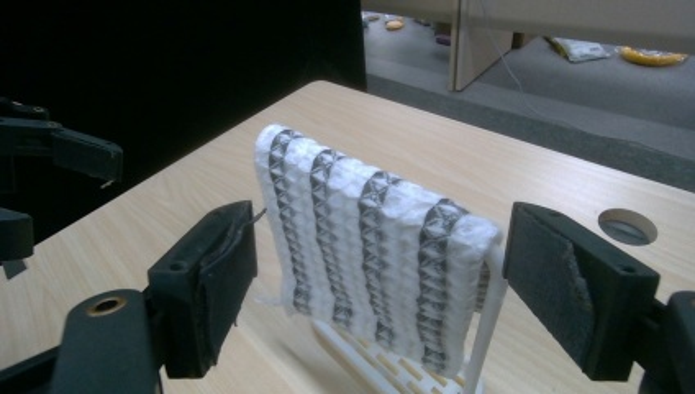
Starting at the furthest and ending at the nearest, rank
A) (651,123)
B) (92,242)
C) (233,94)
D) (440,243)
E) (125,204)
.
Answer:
(651,123), (233,94), (125,204), (92,242), (440,243)

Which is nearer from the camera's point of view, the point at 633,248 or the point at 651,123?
the point at 633,248

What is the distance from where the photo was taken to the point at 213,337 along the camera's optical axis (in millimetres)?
72

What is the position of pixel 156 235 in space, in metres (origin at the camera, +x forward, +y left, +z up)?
(0.441, 0.237, -0.048)

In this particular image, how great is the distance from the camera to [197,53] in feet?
3.661

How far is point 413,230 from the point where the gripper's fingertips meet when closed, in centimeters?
4.1

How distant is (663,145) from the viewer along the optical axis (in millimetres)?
1293

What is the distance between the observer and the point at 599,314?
0.070 metres

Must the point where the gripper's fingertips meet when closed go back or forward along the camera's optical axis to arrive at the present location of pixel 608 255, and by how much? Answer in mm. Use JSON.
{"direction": "back", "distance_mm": 43}

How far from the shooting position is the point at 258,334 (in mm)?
328

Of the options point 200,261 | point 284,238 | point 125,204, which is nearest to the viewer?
point 200,261

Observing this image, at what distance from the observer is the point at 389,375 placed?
0.888 feet

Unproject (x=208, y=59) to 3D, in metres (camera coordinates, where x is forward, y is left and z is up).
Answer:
(1.154, 0.448, 0.444)

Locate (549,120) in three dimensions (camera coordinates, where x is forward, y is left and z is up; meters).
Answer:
(1.489, -0.853, 0.319)

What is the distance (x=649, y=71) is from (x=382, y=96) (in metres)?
1.239

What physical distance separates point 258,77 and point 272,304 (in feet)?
3.855

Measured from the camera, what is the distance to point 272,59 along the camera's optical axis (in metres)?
1.372

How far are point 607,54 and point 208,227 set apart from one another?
7.473 ft

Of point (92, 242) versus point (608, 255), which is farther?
point (92, 242)

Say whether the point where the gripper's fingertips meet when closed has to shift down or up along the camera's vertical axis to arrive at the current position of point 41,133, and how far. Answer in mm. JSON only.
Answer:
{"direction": "up", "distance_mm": 45}

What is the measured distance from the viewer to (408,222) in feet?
0.482

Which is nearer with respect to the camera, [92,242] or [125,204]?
[92,242]

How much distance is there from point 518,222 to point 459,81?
1779mm

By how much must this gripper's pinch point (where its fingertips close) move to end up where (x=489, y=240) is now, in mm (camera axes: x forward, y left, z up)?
(19, -44, -10)

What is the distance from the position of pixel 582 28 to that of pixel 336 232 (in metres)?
1.507

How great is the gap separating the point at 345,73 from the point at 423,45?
2.925 ft

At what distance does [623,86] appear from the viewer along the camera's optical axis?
1.591 m
